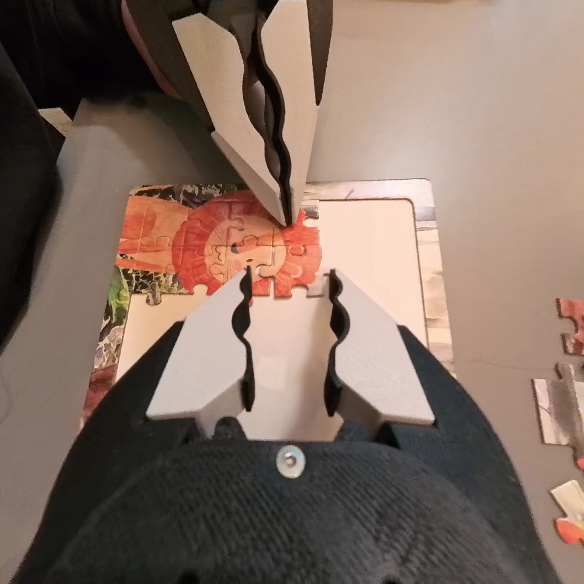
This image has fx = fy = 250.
Depth ordering question: pixel (466, 153) in front of pixel (131, 406) relative to the camera?
Answer:
no
Along the optical axis, what's the offset from pixel (512, 304) to pixel (359, 13) in meters? Tell me briefly.
Answer:
About 0.068 meters further away.
How far is pixel (445, 141) from where the picture was taken in meters? Answer in a sentence.
Answer:
Its depth is about 0.174 meters.
